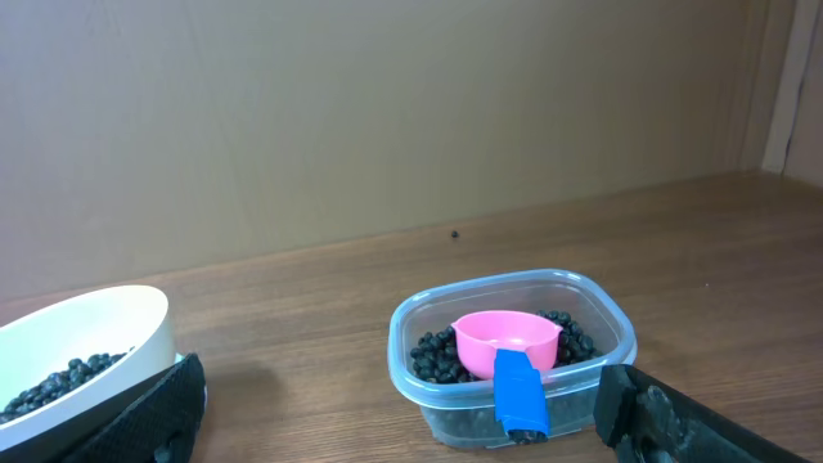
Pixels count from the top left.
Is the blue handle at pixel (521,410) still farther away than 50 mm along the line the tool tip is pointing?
Yes

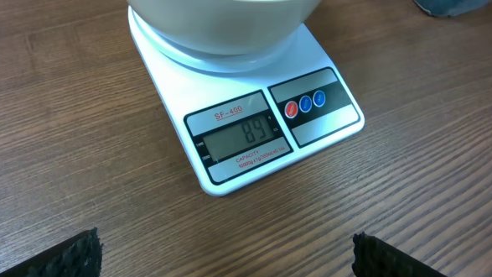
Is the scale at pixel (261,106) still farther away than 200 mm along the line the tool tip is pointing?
No

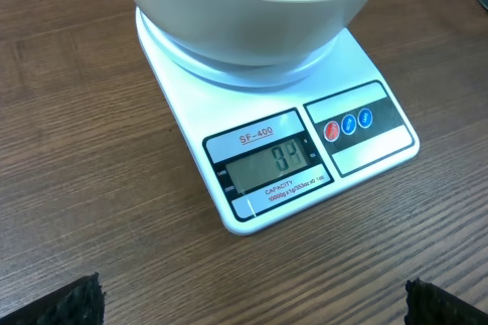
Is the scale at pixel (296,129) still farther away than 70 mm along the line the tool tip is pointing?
Yes

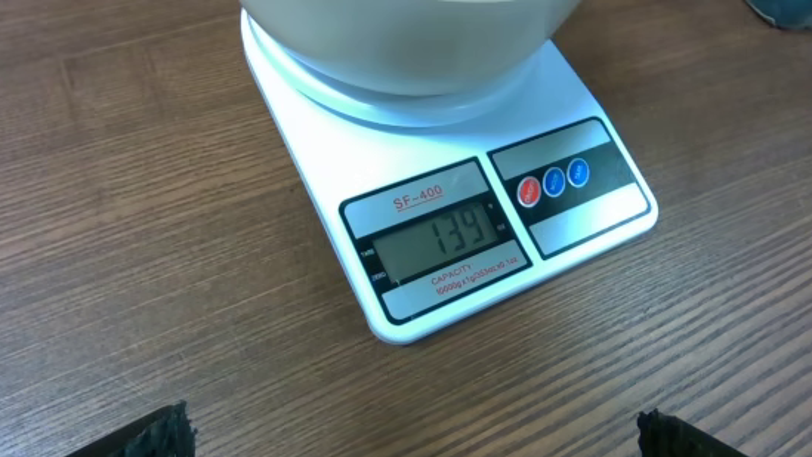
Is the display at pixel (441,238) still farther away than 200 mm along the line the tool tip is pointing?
No

